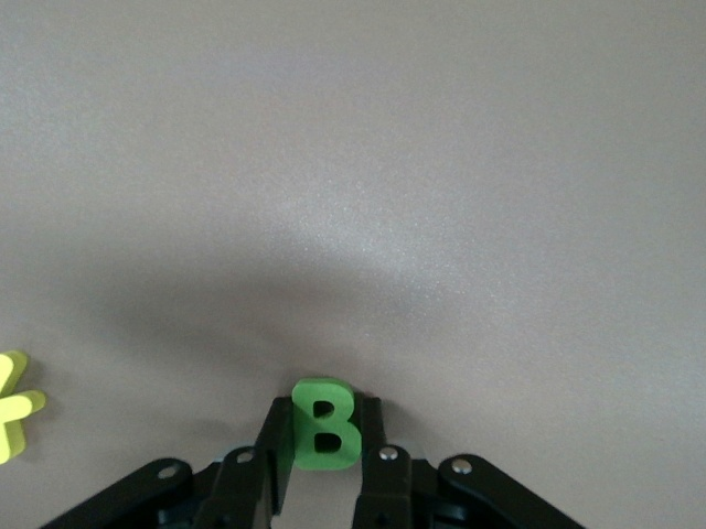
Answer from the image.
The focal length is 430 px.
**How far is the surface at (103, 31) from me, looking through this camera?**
Roughly 15.4 centimeters.

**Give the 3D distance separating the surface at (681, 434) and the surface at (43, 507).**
Best guess: 24.1 centimeters.

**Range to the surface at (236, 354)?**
Close to 15.6 centimeters.

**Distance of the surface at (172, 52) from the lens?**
Estimated at 15.6 centimeters.

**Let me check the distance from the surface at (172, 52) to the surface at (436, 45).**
Straight line: 9.9 centimeters.

